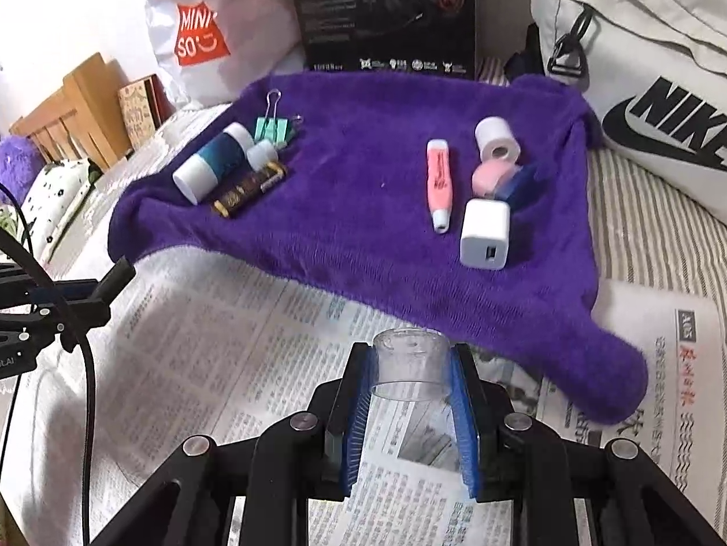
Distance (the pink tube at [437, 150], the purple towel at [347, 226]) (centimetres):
8.9
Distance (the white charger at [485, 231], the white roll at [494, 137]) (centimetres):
8.9
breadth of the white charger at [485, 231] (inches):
1.0
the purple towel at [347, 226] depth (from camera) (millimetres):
232
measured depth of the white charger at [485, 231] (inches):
7.3
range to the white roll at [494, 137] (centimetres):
23.5
